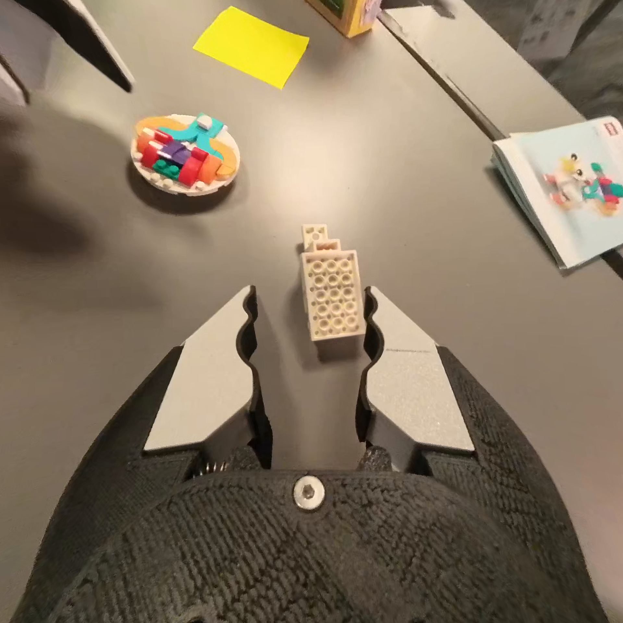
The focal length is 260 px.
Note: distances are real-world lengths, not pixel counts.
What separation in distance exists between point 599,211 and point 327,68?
0.940 ft

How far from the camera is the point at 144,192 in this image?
0.530 ft

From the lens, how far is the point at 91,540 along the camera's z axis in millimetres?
47

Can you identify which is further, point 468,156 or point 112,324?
point 468,156

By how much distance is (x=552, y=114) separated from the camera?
0.306m

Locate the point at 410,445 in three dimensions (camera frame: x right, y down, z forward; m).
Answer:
(0.024, 0.032, 0.063)

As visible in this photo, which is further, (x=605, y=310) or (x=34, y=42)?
(x=605, y=310)

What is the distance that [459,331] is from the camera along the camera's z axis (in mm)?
178

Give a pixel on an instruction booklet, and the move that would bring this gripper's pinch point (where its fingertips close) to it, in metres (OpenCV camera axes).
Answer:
[566, 192], offset (0.232, -0.095, 0.084)

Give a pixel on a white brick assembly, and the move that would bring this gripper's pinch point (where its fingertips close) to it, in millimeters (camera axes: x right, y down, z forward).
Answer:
(332, 296), offset (12, 5, -9)

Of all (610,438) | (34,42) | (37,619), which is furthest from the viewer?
(610,438)

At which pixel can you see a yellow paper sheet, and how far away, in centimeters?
(252, 45), 23.0 centimeters

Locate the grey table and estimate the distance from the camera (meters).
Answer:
(387, 162), 0.219 meters

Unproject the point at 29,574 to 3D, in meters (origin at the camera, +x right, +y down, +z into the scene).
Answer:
(-0.107, 0.100, 0.099)

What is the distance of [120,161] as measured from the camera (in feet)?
0.542

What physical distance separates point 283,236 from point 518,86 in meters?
0.369

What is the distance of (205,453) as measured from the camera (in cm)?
6.3

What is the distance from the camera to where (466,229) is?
21.2cm

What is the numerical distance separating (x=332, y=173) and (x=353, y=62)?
0.487ft

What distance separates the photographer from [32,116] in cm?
16.2

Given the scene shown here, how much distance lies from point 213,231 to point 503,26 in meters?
3.174
